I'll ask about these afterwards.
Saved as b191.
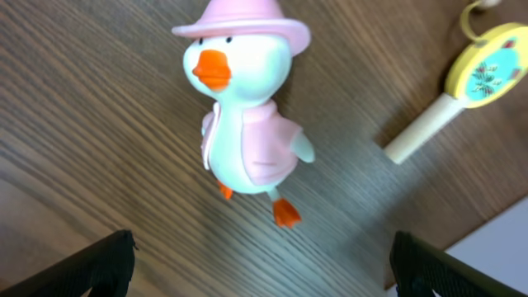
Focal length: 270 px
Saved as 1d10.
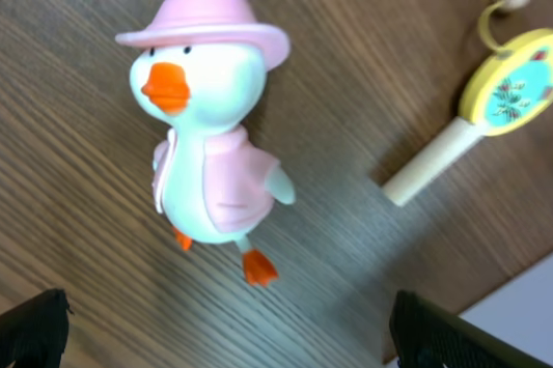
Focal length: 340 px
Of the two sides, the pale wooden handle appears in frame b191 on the right.
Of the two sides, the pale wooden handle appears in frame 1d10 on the right.
